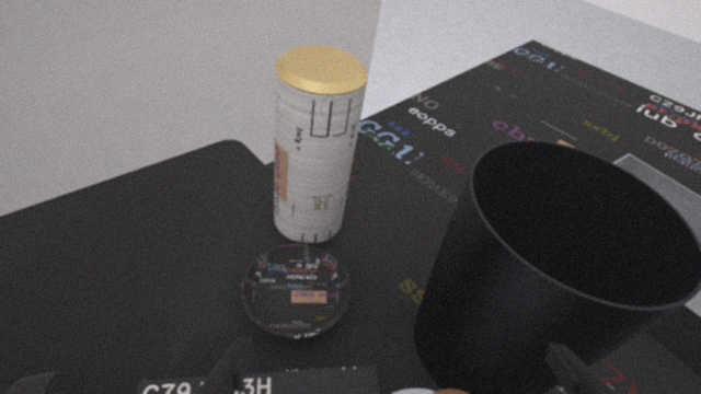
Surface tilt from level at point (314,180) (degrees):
90°
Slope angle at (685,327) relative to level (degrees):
90°
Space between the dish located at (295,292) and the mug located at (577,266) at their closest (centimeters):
4 centimeters
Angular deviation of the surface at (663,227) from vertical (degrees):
1°
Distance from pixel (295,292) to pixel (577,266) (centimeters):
18 centimeters
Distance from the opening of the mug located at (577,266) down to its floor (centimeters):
12 centimeters
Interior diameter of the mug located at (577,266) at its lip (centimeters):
10 centimeters
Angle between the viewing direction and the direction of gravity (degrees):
46°
